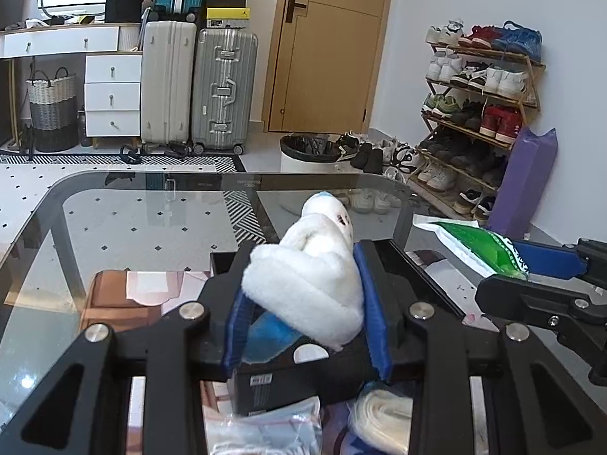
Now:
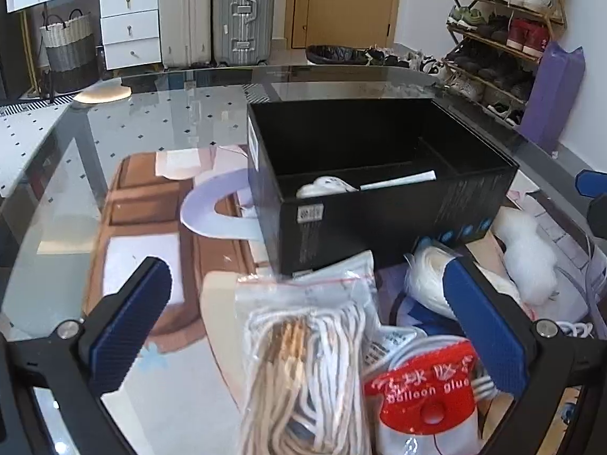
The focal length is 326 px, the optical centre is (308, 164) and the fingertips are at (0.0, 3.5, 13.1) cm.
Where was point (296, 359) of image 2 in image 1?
out of view
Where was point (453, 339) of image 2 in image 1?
out of view
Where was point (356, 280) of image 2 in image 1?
[303, 423]
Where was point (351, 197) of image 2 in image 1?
[297, 366]
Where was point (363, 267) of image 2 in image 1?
[310, 410]
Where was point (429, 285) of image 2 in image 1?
[368, 427]
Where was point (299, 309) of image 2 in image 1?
[254, 448]
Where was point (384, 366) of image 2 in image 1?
out of view
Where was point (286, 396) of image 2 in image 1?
out of view
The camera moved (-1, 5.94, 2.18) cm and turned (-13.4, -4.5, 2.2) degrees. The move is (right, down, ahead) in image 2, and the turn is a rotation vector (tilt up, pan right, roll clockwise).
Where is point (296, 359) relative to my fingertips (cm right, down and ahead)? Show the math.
In image 1: out of view, so can't triangulate
Estimated depth ≈ 12.8 cm
Right of the camera ≈ -0.5 cm
Down from the camera ≈ 8.8 cm
Offset = (right, down, depth) − fingertips = (-0.5, 8.8, 12.8) − (0.0, 3.5, 13.1) = (-0.5, 5.3, -0.3) cm
Would closing now pinch that exact spot? no
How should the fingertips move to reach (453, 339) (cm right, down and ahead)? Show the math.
In image 1: out of view, so can't triangulate
Estimated depth ≈ 13.6 cm
Right of the camera ≈ 7.4 cm
Down from the camera ≈ 8.9 cm
Offset = (right, down, depth) − fingertips = (7.4, 8.9, 13.6) − (0.0, 3.5, 13.1) = (7.4, 5.4, 0.5) cm
Would closing now pinch that exact spot? no
